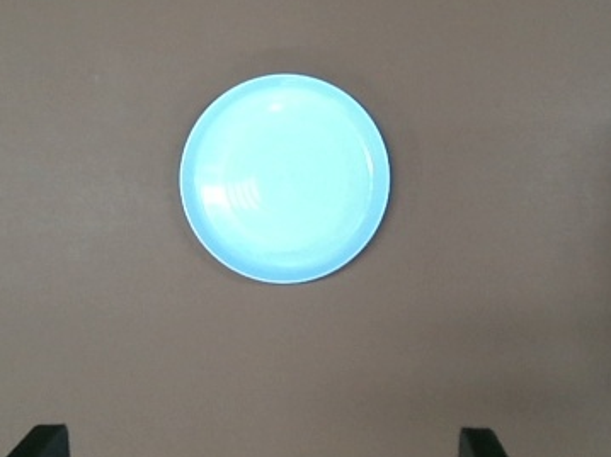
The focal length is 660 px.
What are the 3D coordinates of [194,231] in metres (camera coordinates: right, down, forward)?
(-0.097, 0.003, 0.581)

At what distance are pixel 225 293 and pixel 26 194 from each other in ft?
0.675

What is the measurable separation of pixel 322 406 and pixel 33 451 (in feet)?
1.568

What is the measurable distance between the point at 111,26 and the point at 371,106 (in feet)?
0.830

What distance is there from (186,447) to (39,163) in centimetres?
29.2

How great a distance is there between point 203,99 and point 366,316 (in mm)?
248

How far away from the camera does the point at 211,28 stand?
0.607 metres

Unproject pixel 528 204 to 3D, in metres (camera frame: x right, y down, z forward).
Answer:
(0.202, -0.022, 0.597)

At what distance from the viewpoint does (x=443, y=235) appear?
0.598 meters

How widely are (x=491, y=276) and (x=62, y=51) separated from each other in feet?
1.461

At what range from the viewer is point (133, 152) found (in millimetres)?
605

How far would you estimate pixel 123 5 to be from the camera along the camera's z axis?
60.9 cm

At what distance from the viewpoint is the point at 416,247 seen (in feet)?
1.962

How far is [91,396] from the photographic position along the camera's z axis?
0.600m

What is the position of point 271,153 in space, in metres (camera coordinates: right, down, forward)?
(-0.031, -0.068, 0.596)

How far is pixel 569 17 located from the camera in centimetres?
60.1

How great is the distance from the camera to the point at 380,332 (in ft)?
1.958

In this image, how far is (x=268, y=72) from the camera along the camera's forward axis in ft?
1.984
